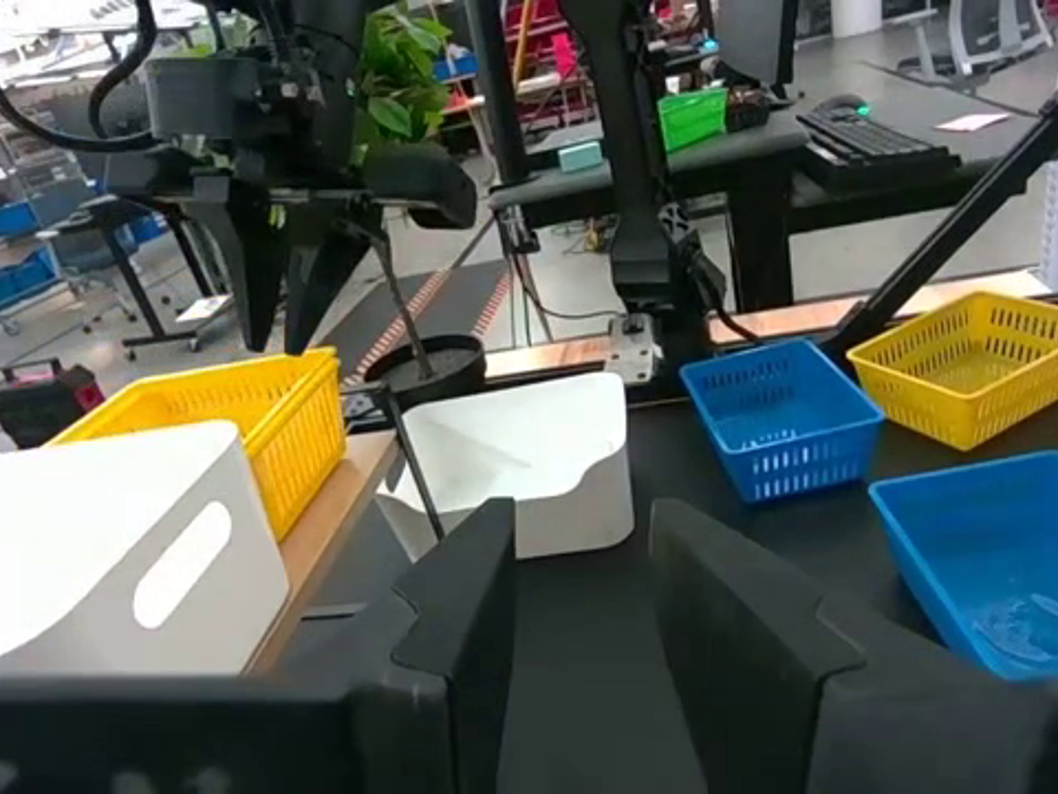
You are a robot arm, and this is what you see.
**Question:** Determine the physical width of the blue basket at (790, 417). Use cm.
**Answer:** 13.0 cm.

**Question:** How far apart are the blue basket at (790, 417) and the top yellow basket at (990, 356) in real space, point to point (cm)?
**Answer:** 17.3 cm.

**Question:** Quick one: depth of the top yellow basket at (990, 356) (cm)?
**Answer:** 59.0 cm.

